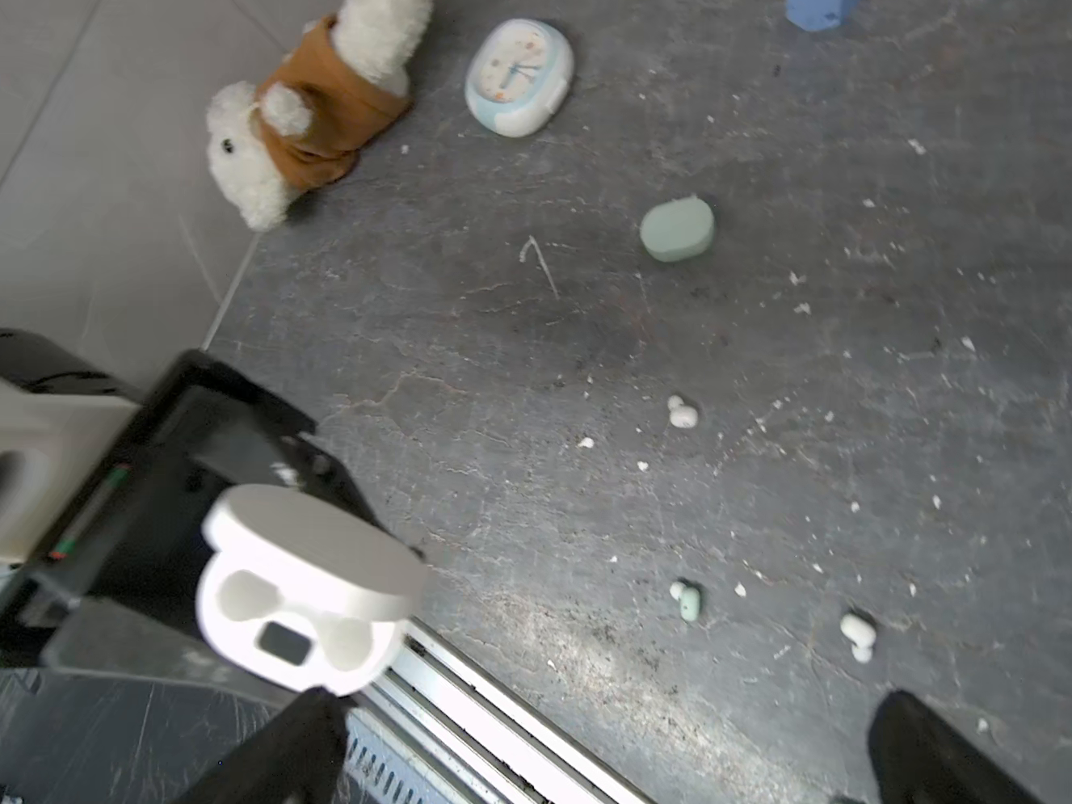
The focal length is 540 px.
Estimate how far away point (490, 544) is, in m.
0.463
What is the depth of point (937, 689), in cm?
34.4
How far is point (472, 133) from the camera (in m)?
0.563
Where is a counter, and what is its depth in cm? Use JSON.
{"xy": [960, 296], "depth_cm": 38.4}
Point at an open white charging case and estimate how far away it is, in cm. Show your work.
Location: (305, 590)
Opposite edges: (211, 556), (402, 634)
Size in the image = sqrt((402 - 211)^2 + (634 - 556)^2) = 206 px
Physical size ≈ 6.0 cm
Distance from the camera = focal length * physical size / size in the image = 540 * 6.0 / 206 = 15.7 cm
